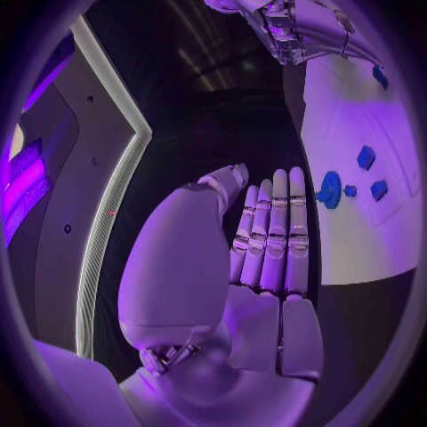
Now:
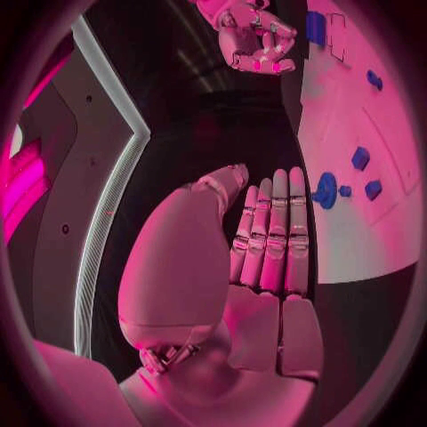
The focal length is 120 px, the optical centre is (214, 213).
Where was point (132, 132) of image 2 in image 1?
[134, 132]
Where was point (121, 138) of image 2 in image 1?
[122, 138]
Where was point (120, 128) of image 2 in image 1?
[122, 128]
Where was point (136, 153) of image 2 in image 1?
[138, 153]
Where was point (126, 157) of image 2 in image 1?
[128, 156]
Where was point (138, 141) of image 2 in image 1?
[140, 141]
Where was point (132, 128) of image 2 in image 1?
[134, 128]
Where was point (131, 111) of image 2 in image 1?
[132, 111]
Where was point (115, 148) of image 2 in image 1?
[116, 148]
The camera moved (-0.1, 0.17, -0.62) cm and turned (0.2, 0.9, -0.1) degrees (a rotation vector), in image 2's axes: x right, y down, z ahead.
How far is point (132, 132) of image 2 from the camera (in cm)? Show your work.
Same point in image 1: (134, 132)
Lens distortion: too large to triangulate
Depth by eye: about 137.1 cm
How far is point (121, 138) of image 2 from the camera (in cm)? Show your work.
Same point in image 1: (122, 138)
Lens distortion: too large to triangulate
Depth by eye: about 124.3 cm
